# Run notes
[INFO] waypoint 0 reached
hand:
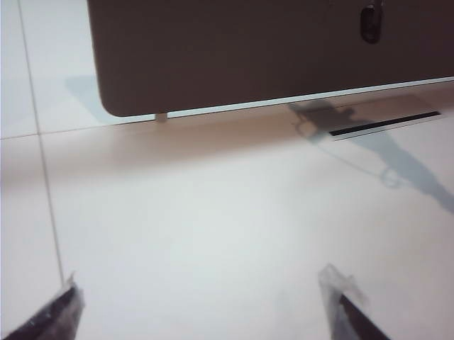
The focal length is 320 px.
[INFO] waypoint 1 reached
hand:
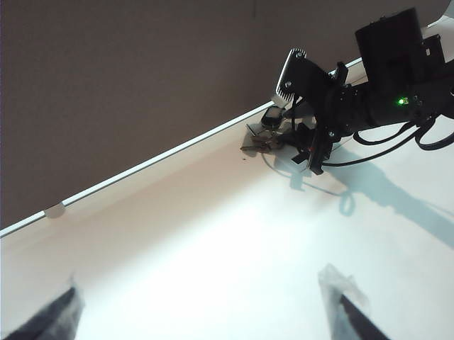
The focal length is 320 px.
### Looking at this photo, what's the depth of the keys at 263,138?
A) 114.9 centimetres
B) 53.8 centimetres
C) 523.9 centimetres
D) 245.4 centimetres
B

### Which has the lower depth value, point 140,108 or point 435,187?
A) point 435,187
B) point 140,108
B

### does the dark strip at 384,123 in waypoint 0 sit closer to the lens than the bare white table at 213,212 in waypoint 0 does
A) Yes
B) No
B

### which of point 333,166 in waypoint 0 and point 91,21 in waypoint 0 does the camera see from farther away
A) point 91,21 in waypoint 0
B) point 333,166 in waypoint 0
B

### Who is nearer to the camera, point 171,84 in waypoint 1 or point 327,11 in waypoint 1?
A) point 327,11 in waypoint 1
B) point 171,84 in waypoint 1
B

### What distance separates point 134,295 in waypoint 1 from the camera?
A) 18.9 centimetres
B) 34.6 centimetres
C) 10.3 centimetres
B

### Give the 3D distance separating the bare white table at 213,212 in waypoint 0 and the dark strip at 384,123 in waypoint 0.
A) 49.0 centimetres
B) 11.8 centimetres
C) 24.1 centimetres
A

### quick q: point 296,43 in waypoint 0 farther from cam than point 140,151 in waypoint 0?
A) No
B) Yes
B

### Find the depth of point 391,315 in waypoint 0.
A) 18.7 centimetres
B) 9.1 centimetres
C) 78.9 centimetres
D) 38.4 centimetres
D

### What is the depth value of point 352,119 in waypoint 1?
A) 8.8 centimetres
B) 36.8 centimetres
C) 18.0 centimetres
B

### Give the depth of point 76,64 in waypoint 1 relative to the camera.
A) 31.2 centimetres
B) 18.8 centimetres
A

